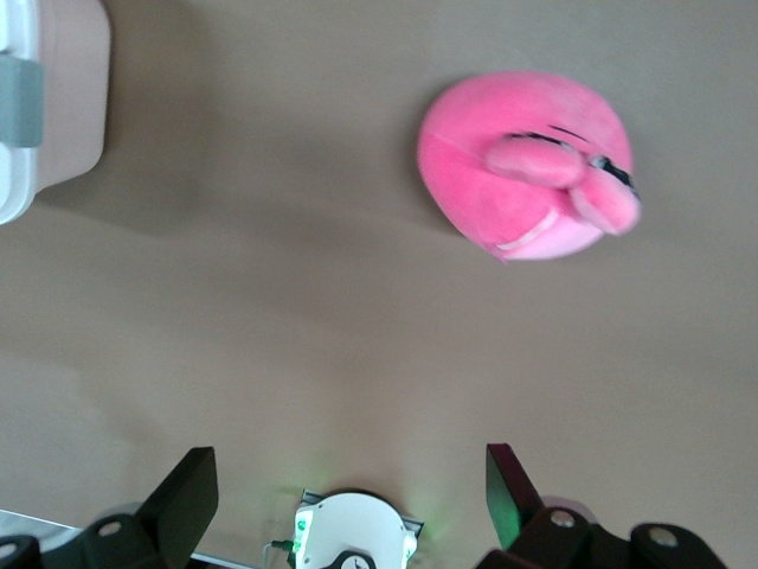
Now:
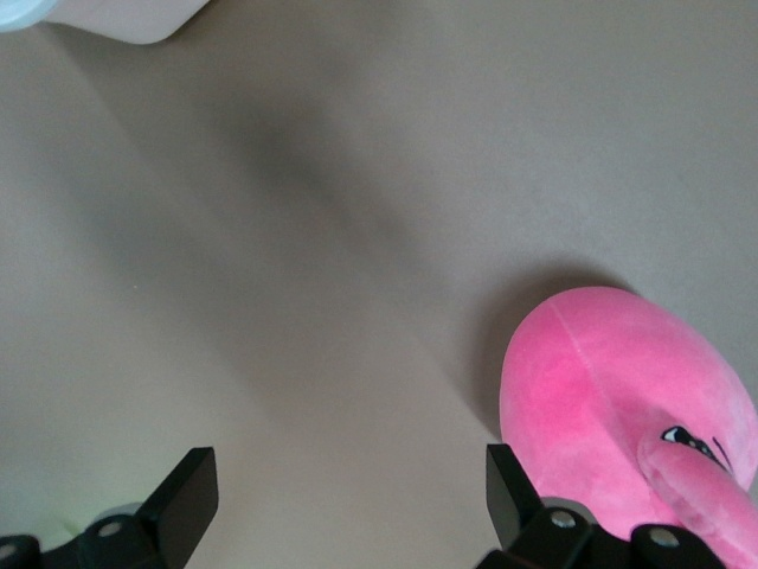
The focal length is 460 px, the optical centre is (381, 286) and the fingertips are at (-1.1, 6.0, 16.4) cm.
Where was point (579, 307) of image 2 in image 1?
[433, 113]
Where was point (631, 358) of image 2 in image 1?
[469, 117]
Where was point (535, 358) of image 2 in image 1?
[428, 163]
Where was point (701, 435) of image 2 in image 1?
[535, 129]
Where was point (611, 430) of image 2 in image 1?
[482, 167]
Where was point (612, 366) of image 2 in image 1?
[462, 131]
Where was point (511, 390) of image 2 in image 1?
[435, 195]
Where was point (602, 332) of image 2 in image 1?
[448, 117]
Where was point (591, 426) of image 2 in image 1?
[473, 174]
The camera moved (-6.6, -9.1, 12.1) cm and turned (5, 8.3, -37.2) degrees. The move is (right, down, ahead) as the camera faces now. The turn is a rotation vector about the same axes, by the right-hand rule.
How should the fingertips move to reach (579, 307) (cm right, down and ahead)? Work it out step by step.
Same point in image 1: (433, 113)
Lens distortion: small
With the camera's turn undone = (433, 113) rotated by (-5, -8.3, 37.2) degrees = (448, 201)
Disparity in x = 448 - 579 = -131 px
Pixels from centre = 448 - 381 = 67 px
Depth = (focal length * move right - pixels from centre * move ahead) / disparity = (460 * (-6.6) - 67 * 12.1) / (-131) = (-3036 - 810.7) / (-131) = -3846.7 / (-131) = 29.4 cm
Right of the camera = (x - centre x) * depth / focal length = (579 - 381) * 29.4 / 460 = 12.7 cm
Down from the camera = (y - centre y) * depth / focal length = (307 - 286) * 29.4 / 460 = 1.3 cm
Offset = (right, down, depth) - fingertips = (12.7, 1.3, 29.4) - (-1.1, 6.0, 16.4) = (13.8, -4.7, 13.0) cm
Between the fingers? no
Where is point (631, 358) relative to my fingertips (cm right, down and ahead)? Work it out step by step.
Same point in image 1: (469, 117)
Lens distortion: small
With the camera's turn undone = (469, 117) rotated by (-5, -8.3, 37.2) degrees = (472, 225)
Disparity in x = 472 - 631 = -159 px
Pixels from centre = 472 - 381 = 91 px
Depth = (focal length * move right - pixels from centre * move ahead) / disparity = (460 * (-6.6) - 91 * 12.1) / (-159) = (-3036 - 1101.1) / (-159) = -4137.1 / (-159) = 26.0 cm
Right of the camera: about 14.3 cm
Down from the camera: about 4.1 cm
Offset = (right, down, depth) - fingertips = (14.3, 4.1, 26.0) - (-1.1, 6.0, 16.4) = (15.4, -1.9, 9.6) cm
Between the fingers? no
